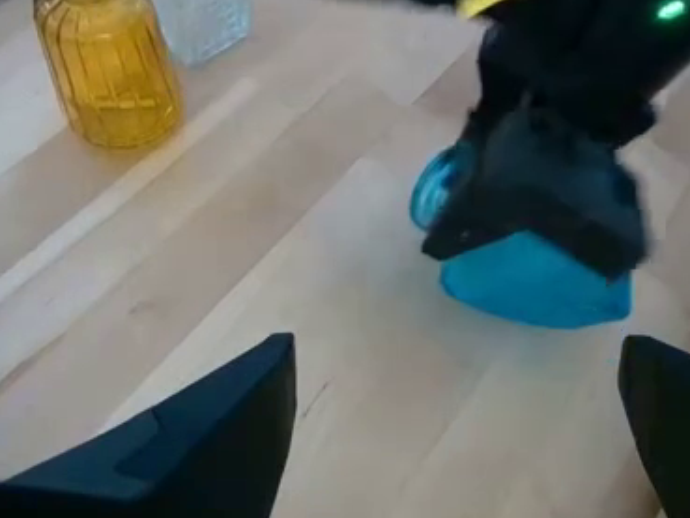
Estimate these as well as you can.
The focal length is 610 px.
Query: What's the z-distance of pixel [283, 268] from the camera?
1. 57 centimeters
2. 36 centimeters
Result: 2.
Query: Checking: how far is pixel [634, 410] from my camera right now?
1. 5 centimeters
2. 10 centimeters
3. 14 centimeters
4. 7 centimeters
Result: 2.
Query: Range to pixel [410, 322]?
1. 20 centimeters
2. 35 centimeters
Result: 2.
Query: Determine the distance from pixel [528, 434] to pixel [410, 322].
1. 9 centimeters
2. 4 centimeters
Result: 1.
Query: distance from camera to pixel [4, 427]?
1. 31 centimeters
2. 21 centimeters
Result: 1.
